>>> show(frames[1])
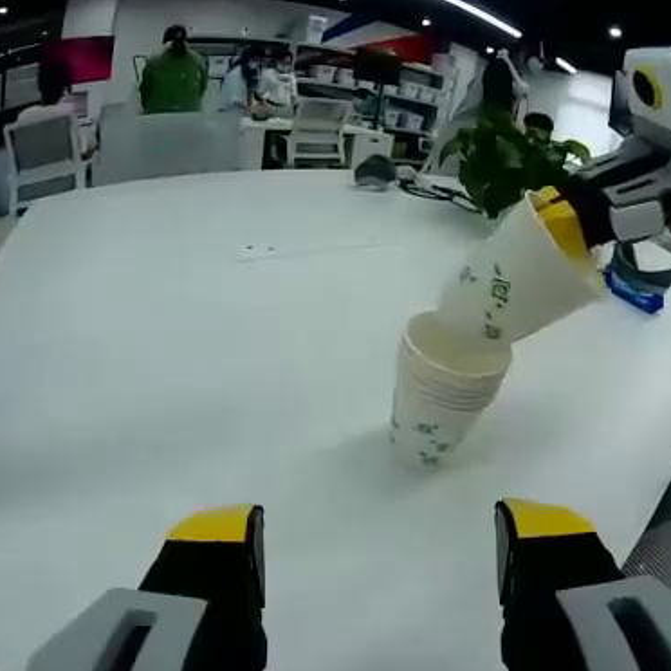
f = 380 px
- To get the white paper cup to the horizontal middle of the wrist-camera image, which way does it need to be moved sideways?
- Left.
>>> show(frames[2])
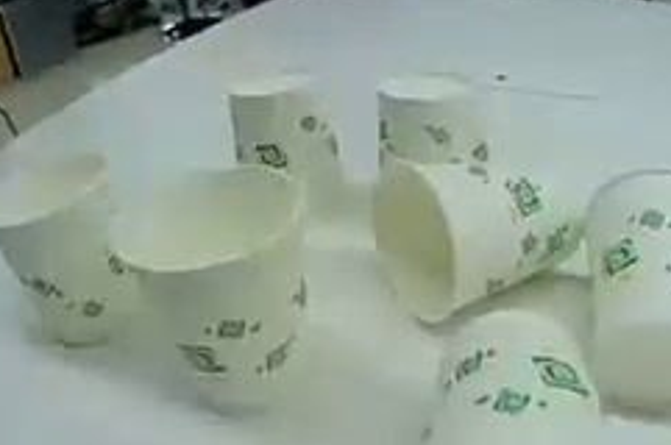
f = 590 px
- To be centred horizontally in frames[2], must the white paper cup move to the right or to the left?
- Right.
